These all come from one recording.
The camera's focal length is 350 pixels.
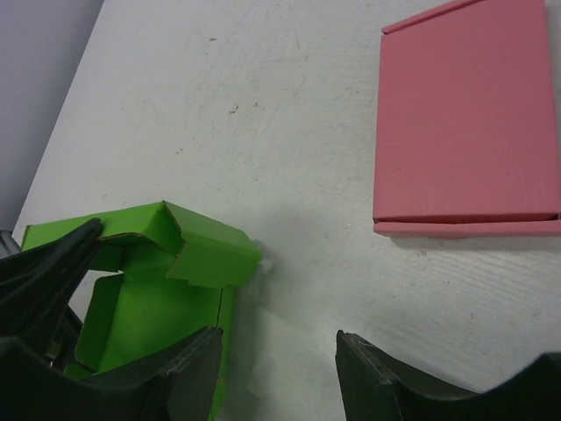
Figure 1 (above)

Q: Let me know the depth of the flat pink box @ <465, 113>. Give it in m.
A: around 0.167 meters
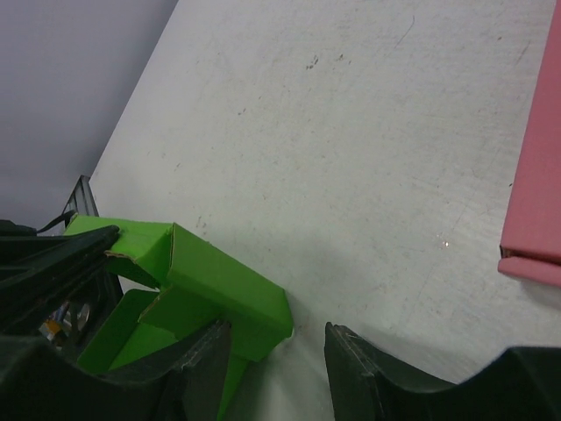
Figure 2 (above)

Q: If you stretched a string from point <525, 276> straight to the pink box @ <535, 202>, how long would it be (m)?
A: around 0.022 meters
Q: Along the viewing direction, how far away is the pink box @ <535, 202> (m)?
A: around 0.098 meters
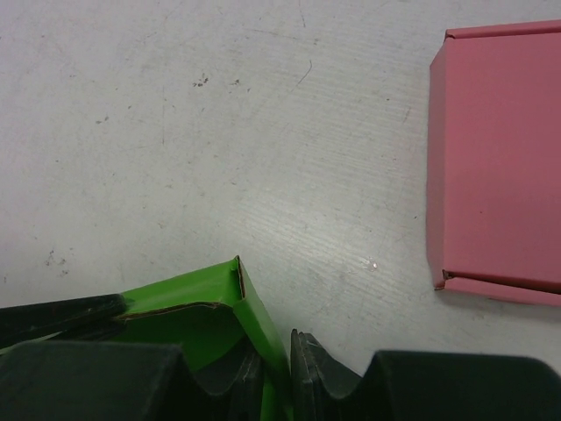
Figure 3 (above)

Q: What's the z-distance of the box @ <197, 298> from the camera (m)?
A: around 0.102 meters
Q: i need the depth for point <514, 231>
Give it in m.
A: around 0.133 meters
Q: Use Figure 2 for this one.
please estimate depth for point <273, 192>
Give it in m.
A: around 0.229 meters
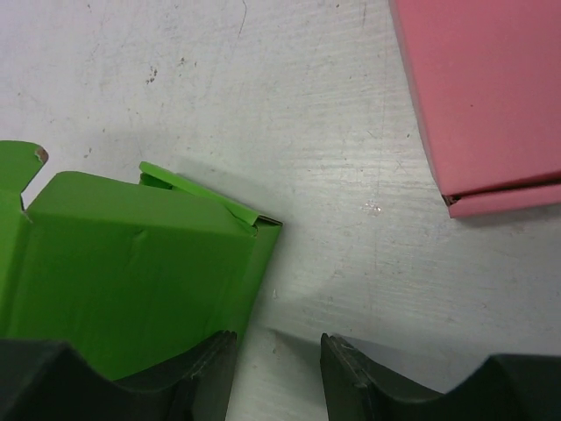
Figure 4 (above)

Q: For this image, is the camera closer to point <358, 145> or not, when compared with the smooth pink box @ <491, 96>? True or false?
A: false
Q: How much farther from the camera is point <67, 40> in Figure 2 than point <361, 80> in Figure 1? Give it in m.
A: 0.338 meters
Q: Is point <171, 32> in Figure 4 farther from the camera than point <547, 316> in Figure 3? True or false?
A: true
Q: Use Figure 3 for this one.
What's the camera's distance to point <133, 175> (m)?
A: around 0.223 meters
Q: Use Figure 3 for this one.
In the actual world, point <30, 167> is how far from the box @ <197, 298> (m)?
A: around 0.224 meters
